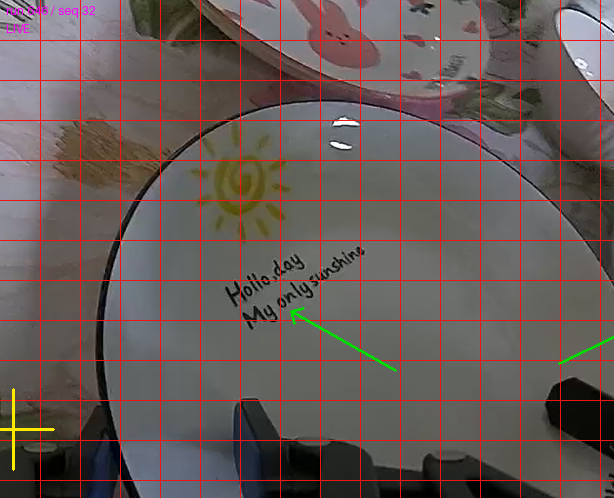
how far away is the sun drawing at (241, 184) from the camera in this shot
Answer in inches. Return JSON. {"estimate_in": 7.6}
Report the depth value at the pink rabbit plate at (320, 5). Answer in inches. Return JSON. {"estimate_in": 12.8}
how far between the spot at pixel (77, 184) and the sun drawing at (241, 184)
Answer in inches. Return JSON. {"estimate_in": 2.6}
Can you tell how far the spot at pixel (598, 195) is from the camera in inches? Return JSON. {"estimate_in": 14.8}
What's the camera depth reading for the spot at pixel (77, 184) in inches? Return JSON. {"estimate_in": 8.5}
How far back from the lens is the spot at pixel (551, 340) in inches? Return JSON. {"estimate_in": 8.5}
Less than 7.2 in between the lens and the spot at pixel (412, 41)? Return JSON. {"estimate": false}
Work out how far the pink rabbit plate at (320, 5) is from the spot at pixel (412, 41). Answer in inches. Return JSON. {"estimate_in": 2.3}
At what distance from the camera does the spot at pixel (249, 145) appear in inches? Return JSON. {"estimate_in": 7.7}
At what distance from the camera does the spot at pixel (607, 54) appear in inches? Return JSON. {"estimate_in": 15.2}
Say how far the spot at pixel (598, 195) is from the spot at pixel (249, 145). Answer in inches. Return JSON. {"estimate_in": 11.0}
